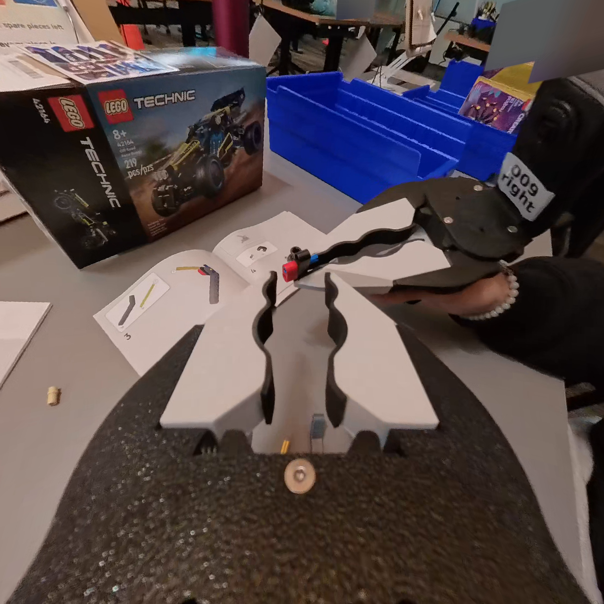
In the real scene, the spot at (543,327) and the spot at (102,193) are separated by 43 cm, point to point.
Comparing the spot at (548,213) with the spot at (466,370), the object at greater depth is the spot at (466,370).
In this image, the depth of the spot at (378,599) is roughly 4 cm.
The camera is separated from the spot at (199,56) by 25 cm.
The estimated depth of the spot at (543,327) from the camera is 25 cm.
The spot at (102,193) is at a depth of 22 cm.
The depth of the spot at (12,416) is 17 cm.
